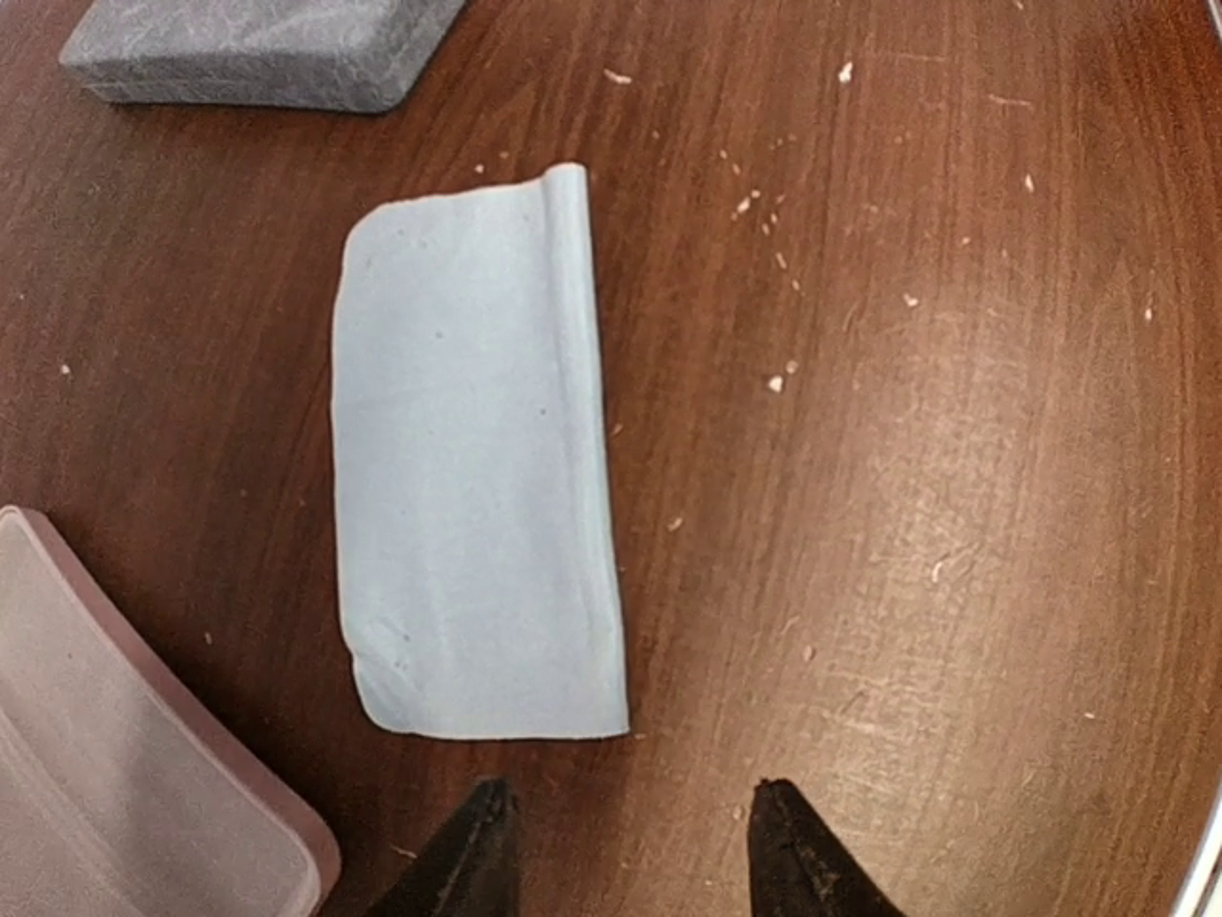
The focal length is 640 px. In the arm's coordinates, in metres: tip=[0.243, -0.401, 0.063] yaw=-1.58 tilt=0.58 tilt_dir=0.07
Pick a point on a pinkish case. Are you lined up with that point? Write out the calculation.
Pinkish case: at (138, 812)
Where the gripper would land: (645, 735)
Offset right in the image ≈ -0.156 m
Offset up in the image ≈ -0.043 m
Image right, in the arm's axes = (cos(yaw), sin(yaw)) = (cos(-1.58), sin(-1.58)) = (-0.009, -1.000)
Image up, in the arm's axes = (-sin(yaw), cos(yaw)) = (1.000, -0.009)
Move = offset right × image right + offset up × image up = -0.156 × (-0.009, -1.000) + (-0.043) × (1.000, -0.009) = (-0.042, 0.156) m
Goal = tip + move = (0.243, -0.401) + (-0.042, 0.156) = (0.201, -0.245) m
Length of the move = √((-0.042)² + 0.156²) = 0.162 m
Lined up (within 0.02 m)? 0.162 ≥ 0.02, so no
